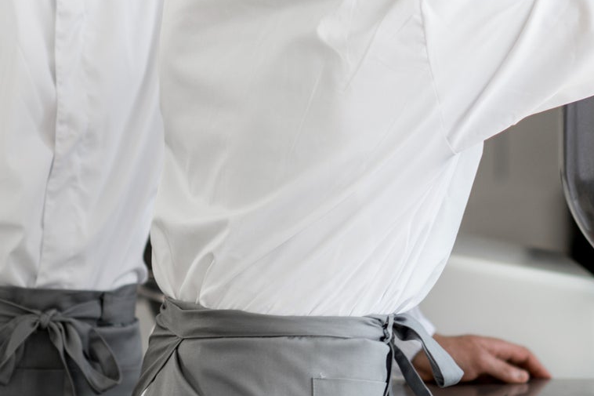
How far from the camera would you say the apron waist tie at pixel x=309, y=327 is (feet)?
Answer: 7.7 feet
